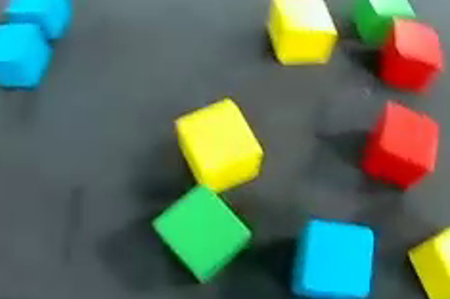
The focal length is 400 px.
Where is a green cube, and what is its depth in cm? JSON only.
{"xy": [200, 227], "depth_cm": 17.2}
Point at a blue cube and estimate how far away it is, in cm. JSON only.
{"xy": [336, 248], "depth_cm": 16.7}
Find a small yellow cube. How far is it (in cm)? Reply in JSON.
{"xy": [301, 27], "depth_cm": 20.6}
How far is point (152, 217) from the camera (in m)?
0.205
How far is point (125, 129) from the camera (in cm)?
22.2
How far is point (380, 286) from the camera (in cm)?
19.1
